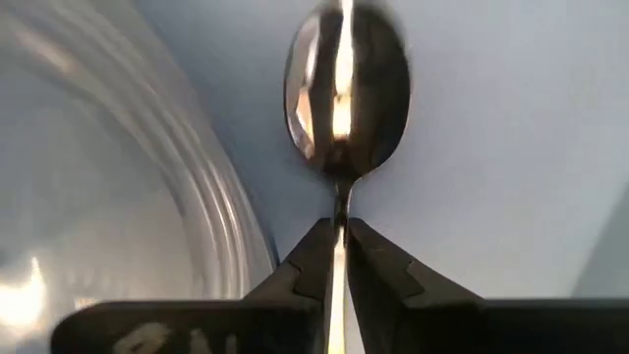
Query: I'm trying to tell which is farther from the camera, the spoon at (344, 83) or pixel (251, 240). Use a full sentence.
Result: Out of the spoon at (344, 83) and pixel (251, 240), the one further from the camera is pixel (251, 240).
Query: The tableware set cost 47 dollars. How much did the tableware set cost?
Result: 47 dollars
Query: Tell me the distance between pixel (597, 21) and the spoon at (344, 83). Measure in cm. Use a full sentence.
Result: Measured point to point, pixel (597, 21) and the spoon at (344, 83) are 6.6 centimeters apart.
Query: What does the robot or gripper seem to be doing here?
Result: Picking up a spoon
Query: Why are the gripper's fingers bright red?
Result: They aren't red; the gripper's fingers are black.
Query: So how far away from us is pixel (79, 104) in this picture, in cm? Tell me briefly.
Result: The z-distance from the camera to pixel (79, 104) is 10.7 centimeters.
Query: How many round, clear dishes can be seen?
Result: Just one
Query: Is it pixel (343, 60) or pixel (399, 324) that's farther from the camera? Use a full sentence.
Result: Depth comparison of pixel (343, 60) and pixel (399, 324): the farther is pixel (343, 60).
